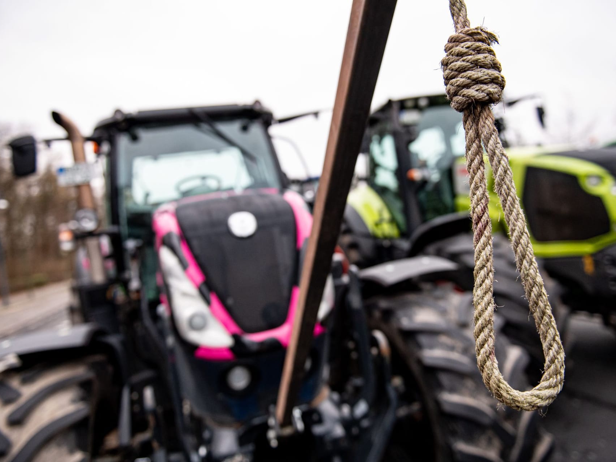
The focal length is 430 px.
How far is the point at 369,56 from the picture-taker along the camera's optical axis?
3.14 feet

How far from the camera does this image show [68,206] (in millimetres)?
27902

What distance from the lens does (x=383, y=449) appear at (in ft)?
6.94

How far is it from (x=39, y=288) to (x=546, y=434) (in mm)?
29854

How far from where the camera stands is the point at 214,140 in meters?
2.89

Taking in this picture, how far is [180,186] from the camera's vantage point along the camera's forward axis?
2.82 metres

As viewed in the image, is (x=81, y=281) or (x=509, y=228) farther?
(x=81, y=281)

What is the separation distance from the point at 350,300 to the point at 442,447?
2.76ft

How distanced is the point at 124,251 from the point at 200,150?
0.85m

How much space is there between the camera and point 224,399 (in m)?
1.84

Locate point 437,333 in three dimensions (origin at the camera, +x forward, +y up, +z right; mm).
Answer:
(2240, -534, 675)

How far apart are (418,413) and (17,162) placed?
271cm

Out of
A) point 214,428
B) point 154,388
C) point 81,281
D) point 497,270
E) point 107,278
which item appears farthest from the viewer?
point 81,281

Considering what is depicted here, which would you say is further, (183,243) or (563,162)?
(563,162)

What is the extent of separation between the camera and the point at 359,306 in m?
2.38

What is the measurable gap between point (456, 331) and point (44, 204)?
2884cm

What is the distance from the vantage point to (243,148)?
2.93m

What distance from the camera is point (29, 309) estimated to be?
16291 millimetres

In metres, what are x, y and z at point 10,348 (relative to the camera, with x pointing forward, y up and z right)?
(2.23, -0.60, -1.53)

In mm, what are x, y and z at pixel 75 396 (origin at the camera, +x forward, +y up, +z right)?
(2119, -811, -1139)

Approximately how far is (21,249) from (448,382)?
2846 cm

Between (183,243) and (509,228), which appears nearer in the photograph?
(509,228)

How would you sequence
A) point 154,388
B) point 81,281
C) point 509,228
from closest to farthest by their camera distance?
point 509,228, point 154,388, point 81,281
